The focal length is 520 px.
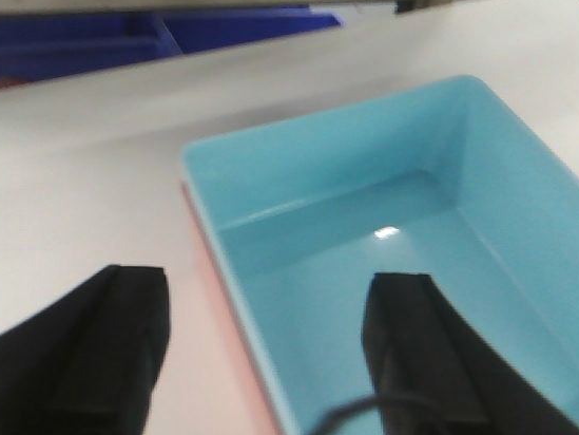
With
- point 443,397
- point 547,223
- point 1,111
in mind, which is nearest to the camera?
point 443,397

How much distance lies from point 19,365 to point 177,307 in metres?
0.321

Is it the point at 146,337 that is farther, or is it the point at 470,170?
the point at 470,170

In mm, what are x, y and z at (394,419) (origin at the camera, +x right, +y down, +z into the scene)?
(17, 33, 89)

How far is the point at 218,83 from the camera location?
0.544 m

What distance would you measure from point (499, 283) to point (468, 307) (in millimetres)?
38

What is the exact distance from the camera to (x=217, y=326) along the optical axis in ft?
1.250

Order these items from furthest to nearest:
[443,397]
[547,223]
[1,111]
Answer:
[1,111], [547,223], [443,397]

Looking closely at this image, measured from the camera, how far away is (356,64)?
0.590 meters

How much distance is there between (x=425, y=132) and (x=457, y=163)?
0.039m

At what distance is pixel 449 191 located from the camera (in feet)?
1.554

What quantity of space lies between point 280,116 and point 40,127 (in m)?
0.227

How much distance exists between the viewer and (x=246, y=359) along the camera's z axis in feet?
0.904

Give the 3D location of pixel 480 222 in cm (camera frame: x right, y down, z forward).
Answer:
(15.9, 0.4, 45.2)

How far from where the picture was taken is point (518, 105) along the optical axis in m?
0.572

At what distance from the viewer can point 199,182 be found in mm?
367

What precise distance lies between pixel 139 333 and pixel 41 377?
2.1 cm

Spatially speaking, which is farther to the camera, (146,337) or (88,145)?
(88,145)

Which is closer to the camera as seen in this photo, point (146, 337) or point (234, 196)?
point (146, 337)

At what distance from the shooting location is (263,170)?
15.54 inches

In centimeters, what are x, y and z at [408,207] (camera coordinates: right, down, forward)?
(10.2, -0.9, 46.0)

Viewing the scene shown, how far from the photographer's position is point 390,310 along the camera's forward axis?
0.099 m

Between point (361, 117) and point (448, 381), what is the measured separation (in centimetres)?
33.4
